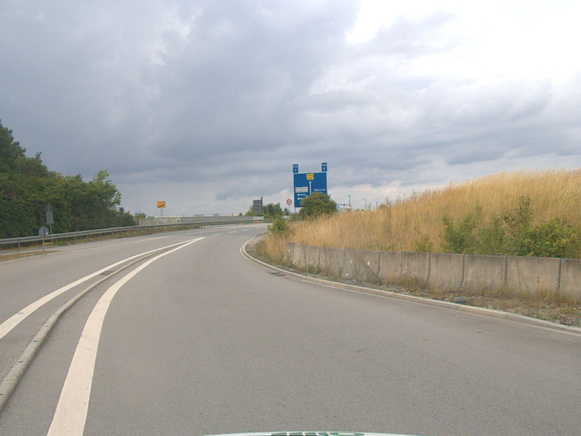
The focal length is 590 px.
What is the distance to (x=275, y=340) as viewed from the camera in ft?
24.7

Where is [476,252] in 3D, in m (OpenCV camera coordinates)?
(4.06, 0.72, 12.81)

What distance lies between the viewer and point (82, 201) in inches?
2062

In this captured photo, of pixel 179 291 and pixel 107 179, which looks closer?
pixel 179 291

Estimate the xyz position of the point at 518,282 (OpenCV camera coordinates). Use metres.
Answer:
(4.14, 1.11, 10.66)

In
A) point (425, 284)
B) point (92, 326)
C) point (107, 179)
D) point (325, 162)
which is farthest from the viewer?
point (325, 162)

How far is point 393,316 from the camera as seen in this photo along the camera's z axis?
9.23m

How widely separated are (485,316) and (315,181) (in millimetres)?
52876

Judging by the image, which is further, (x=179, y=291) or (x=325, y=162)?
(x=325, y=162)

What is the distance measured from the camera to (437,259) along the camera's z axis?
12.6 m

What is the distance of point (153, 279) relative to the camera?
1720 cm

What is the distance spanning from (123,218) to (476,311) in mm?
53847

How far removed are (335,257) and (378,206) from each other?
818 cm

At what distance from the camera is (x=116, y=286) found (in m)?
15.1

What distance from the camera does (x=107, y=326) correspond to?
8756 millimetres

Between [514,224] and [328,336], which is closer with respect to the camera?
[328,336]

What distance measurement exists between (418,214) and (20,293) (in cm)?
1204

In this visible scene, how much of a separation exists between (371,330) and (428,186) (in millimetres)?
17202

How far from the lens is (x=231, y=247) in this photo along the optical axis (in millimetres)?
34216

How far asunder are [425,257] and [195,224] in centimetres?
6060

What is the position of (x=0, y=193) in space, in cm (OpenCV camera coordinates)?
(-2250, -185, 4530)

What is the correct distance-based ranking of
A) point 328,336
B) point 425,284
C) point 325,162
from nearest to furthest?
point 328,336 < point 425,284 < point 325,162

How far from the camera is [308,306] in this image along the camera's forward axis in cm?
1064
